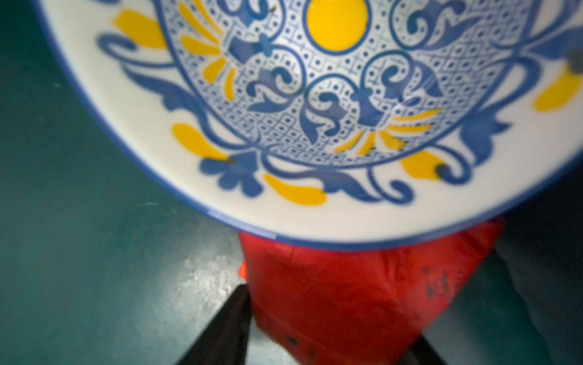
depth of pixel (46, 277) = 11.3 centimeters
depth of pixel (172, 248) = 10.8 centimeters
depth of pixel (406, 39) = 7.8 centimeters
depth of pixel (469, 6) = 6.8 centimeters
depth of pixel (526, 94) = 5.3 centimeters
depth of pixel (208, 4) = 7.1 centimeters
